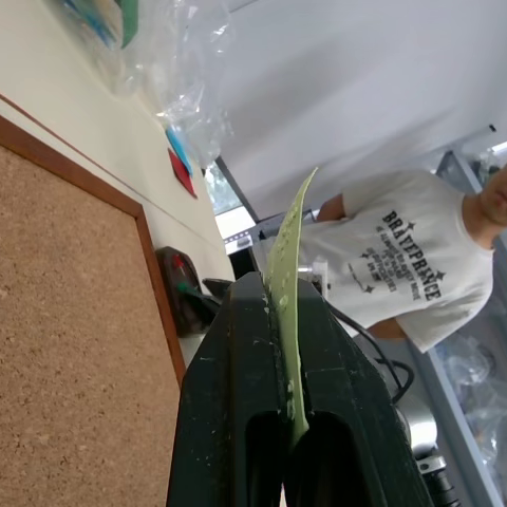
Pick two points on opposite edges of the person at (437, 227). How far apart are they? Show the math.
Physical size ≈ 39.7 cm
Opposite edges: (426, 171), (458, 328)
Size in the image = √((458 − 426)² + (328 − 171)²) = 160 px
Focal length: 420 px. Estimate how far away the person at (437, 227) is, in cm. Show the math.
Depth = focal length × physical size / size in the image = 420 × 39.7 / 160 = 104.2 cm
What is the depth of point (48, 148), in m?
0.25
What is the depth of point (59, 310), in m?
0.21
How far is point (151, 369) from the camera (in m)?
0.29
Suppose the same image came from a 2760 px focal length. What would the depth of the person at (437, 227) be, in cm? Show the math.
Depth = focal length × physical size / size in the image = 2760 × 39.7 / 160 = 684.8 cm
